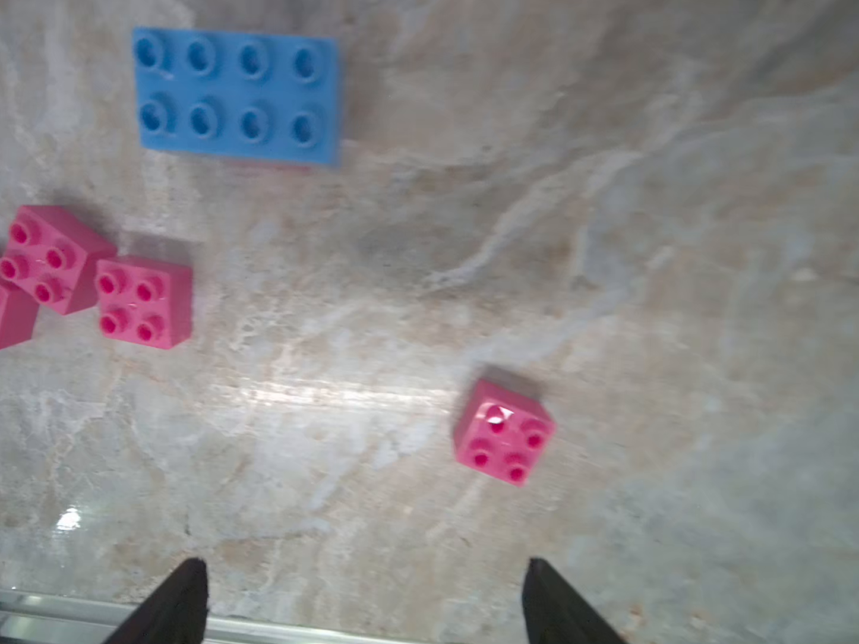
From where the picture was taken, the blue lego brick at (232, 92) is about 0.124 meters away.
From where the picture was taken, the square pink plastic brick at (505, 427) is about 0.164 meters away.
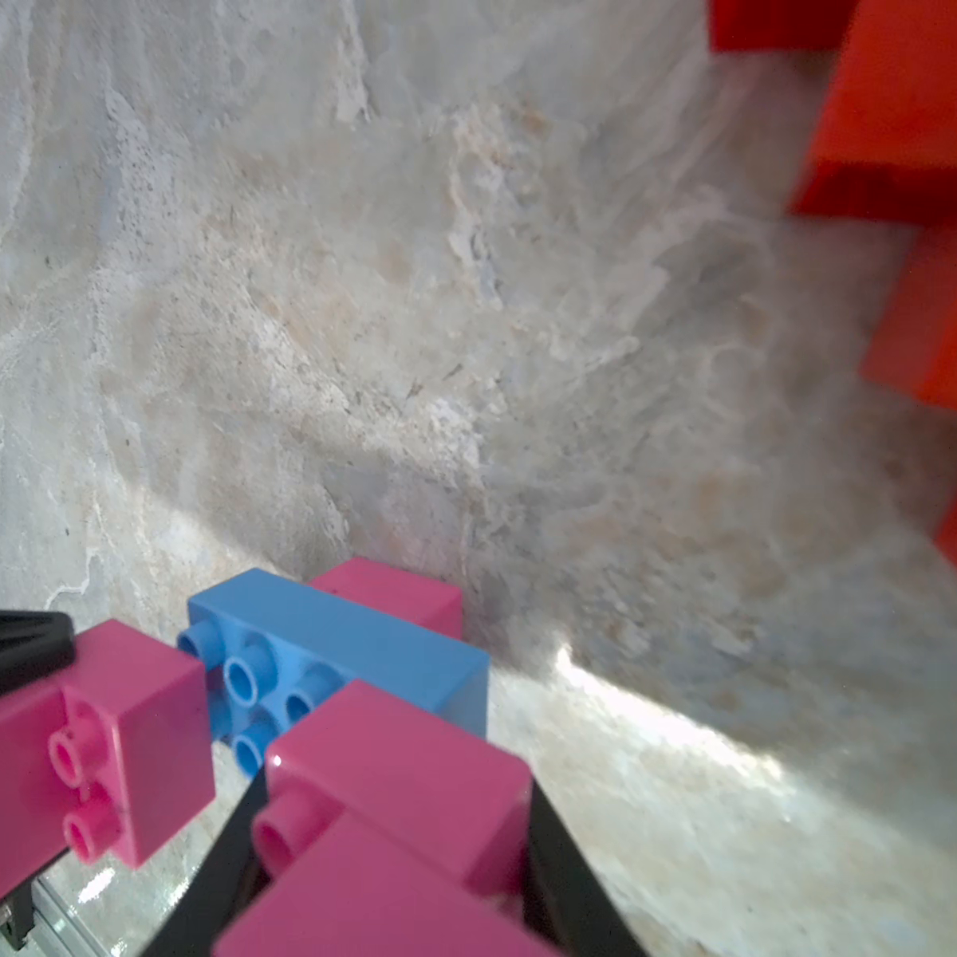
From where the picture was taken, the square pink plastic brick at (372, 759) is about 0.071 meters away.
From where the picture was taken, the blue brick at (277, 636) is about 0.102 meters away.
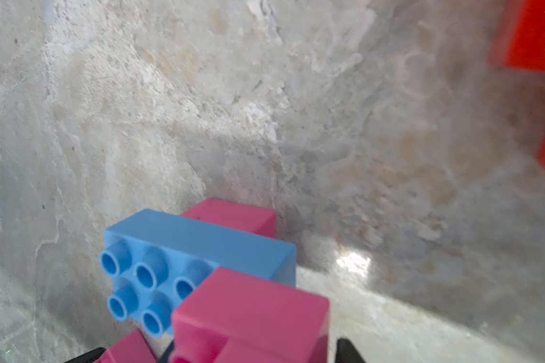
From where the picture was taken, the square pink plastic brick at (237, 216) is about 0.122 meters away.
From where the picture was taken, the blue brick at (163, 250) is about 0.097 meters away.
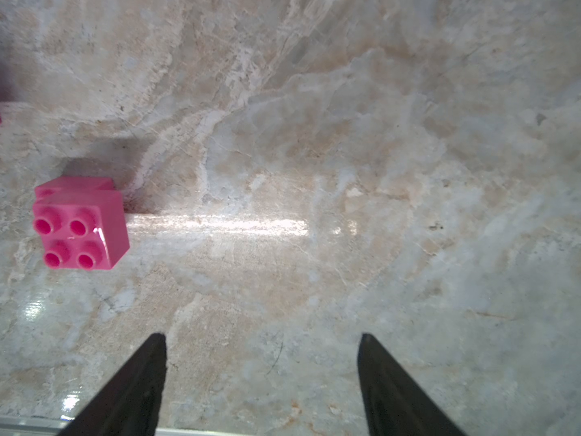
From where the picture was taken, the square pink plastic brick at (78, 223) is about 0.125 meters away.
